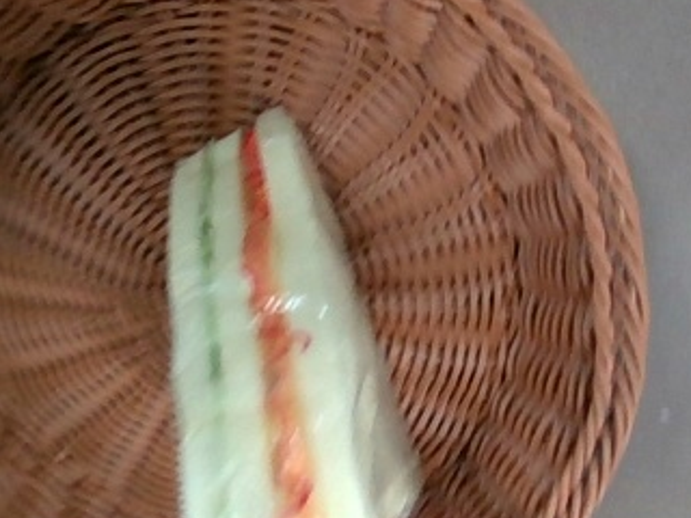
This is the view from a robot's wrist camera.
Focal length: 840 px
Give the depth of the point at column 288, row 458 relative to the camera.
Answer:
8.6 in
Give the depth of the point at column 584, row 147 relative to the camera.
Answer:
9.8 in
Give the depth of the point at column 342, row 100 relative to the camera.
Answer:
11.5 in
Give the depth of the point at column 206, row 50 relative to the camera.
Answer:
11.7 in
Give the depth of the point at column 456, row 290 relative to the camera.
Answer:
11.9 in
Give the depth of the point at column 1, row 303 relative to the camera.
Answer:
13.1 in
